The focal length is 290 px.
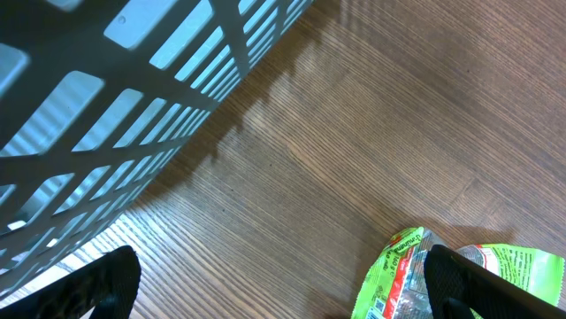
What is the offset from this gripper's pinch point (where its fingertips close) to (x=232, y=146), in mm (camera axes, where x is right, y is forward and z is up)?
(-50, 188, 47)

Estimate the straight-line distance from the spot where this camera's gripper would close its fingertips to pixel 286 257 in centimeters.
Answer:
20.2

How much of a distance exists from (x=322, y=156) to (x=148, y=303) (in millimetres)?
231

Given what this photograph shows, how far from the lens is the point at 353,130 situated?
283mm

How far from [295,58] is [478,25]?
0.182 metres

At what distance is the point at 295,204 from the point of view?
0.285 m

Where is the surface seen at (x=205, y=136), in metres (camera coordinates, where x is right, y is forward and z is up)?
(-0.077, 0.283, 0.023)

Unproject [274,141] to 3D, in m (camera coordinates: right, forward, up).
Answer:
(-0.009, 0.283, 0.019)

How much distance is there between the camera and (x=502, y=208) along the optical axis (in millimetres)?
285

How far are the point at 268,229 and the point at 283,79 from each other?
149 mm

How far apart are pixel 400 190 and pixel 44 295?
0.279m

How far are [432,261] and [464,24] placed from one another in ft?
0.925

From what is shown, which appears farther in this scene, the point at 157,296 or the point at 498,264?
the point at 157,296

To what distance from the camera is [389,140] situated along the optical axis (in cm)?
28.3

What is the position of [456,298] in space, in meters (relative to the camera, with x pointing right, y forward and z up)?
(0.048, 0.080, -0.039)

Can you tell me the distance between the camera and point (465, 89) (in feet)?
0.922

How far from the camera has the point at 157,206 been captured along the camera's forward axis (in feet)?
0.939

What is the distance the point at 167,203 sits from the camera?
11.26 inches

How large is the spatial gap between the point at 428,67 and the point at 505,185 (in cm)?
14.1

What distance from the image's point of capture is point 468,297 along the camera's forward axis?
0.075m

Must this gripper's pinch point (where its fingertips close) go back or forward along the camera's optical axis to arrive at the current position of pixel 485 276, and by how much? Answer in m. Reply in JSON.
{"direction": "back", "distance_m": 0.025}

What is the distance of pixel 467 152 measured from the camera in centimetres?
28.3

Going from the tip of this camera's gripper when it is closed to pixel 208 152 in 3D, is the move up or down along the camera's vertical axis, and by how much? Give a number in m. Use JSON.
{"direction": "up", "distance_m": 0.041}
